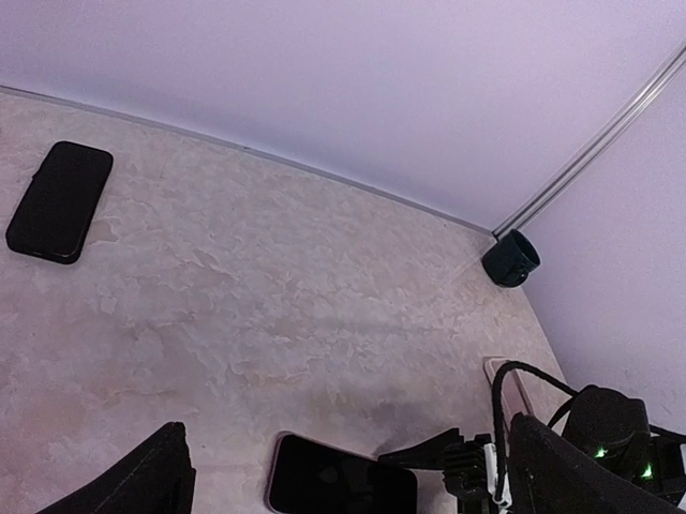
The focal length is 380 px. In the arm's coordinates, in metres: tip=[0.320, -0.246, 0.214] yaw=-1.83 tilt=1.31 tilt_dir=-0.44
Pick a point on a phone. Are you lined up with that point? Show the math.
Phone: at (48, 227)
Spot straight below the gripper: (189, 504)
Gap right in the image: about -0.185 m
Gap up in the image: about 0.180 m
Image right, in the arm's axes = (cos(yaw), sin(yaw)) = (cos(-1.83), sin(-1.83)) = (-0.256, -0.967)
Image up, in the arm's axes = (-sin(yaw), cos(yaw)) = (0.967, -0.256)
Move = gap right * image right + gap up * image up = -0.185 * (-0.256, -0.967) + 0.180 * (0.967, -0.256) = (0.221, 0.133) m
New position = tip + move = (0.320, -0.246) + (0.221, 0.133) = (0.541, -0.113) m
Distance to move = sqrt(0.221^2 + 0.133^2) = 0.258 m
Lined up (within 0.02 m)? 0.258 >= 0.02, so no
